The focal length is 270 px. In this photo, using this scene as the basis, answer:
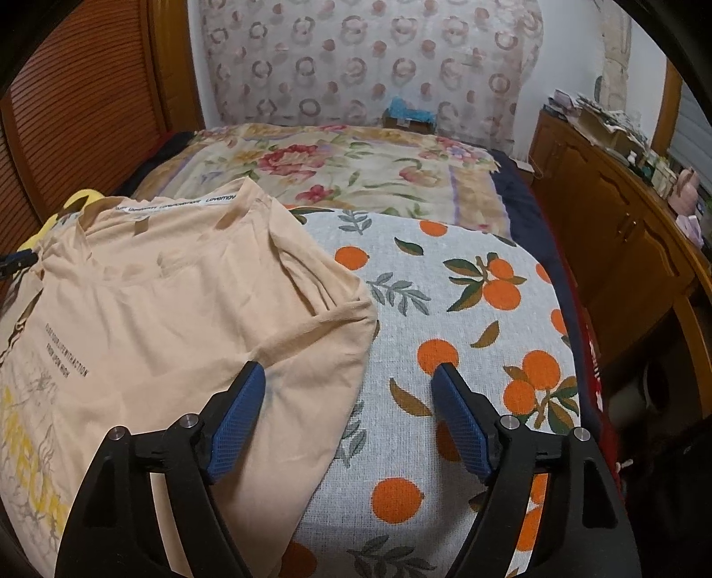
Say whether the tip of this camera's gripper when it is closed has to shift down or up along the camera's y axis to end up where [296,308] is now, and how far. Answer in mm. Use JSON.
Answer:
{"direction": "up", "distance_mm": 30}

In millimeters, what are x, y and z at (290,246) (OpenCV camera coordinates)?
(-36, -30, 167)

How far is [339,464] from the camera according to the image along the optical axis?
9.9cm

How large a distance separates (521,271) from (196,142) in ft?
4.376

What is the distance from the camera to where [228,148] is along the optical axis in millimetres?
961

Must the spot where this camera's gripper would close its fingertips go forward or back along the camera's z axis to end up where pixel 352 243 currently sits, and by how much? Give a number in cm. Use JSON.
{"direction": "forward", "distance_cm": 4.8}

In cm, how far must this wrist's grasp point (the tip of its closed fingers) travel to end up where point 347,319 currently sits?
2.5

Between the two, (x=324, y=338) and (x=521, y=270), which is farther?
(x=521, y=270)

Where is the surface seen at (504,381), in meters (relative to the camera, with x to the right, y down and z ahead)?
(0.079, 0.044, 0.118)

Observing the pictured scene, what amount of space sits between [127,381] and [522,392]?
21.4 cm

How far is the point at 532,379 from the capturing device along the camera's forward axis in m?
0.116

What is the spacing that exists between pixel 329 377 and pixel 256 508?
0.068m

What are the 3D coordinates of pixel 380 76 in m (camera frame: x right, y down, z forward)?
(0.207, -1.403, 1.339)

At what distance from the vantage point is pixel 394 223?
189 mm

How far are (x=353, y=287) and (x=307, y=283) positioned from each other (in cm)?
2.5

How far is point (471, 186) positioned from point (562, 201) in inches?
35.69

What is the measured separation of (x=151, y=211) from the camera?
207 mm

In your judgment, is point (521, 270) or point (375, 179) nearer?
point (521, 270)

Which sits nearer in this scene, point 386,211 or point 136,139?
point 386,211

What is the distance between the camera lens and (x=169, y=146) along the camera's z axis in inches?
35.07

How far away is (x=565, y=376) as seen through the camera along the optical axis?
0.114 meters

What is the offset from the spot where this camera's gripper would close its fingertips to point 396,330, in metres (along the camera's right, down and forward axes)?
(0.024, -0.019, 0.009)

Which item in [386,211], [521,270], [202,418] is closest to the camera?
[202,418]

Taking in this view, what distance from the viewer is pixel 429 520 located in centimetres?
8.1

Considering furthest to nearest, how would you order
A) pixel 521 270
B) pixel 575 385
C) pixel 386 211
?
pixel 386 211, pixel 521 270, pixel 575 385

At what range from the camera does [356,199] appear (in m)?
0.687

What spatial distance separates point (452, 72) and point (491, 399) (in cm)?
189.8
